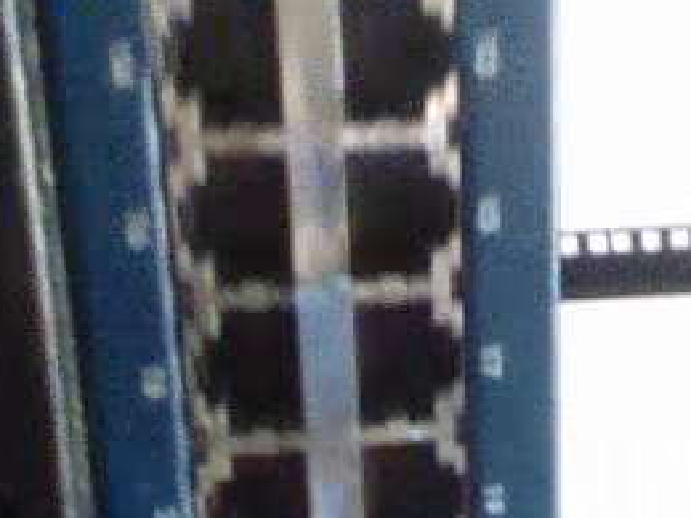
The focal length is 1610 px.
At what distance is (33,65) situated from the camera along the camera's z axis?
13.7 cm

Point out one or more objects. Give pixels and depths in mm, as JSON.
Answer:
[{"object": "blue network switch", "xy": [511, 293], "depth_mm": 150}]

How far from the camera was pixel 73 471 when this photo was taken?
145 millimetres

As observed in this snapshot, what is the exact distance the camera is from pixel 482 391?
0.153 meters

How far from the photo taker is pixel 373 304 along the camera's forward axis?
0.493 ft

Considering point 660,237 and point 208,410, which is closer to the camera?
point 208,410

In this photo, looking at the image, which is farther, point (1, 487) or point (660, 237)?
point (660, 237)

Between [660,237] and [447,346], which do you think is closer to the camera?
[447,346]

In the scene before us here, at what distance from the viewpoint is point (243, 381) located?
0.152 metres

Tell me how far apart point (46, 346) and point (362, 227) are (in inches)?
1.16

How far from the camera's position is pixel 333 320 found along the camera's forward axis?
150 mm

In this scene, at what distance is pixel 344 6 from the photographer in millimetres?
143

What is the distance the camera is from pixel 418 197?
148mm

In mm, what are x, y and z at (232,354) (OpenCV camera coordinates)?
(-10, 9, 151)

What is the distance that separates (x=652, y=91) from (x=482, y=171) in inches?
58.74

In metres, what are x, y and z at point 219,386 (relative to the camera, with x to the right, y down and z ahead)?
(-0.012, 0.012, 0.152)
